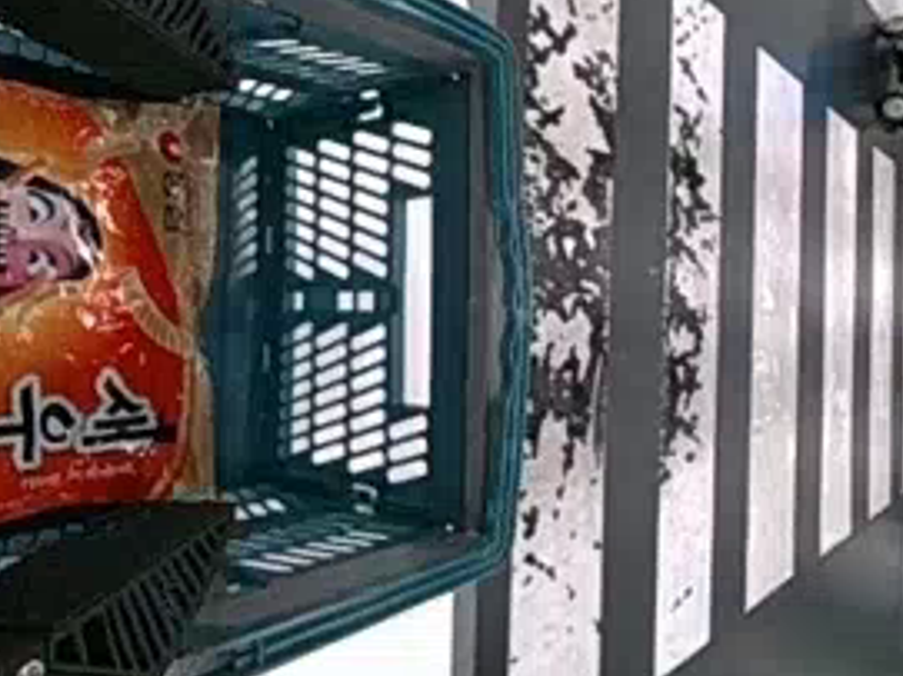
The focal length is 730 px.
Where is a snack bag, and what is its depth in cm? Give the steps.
Location: (58, 184)
Edges: (55, 508), (58, 96)
Size in the image = sqrt((58 - 55)^2 + (508 - 96)^2) = 412 px
Actual size ≈ 15.1 cm
Distance from the camera = focal length * actual size / size in the image = 730 * 15.1 / 412 = 26.8 cm
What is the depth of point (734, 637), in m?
2.733
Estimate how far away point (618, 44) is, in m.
2.059
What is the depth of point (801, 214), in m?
3.297
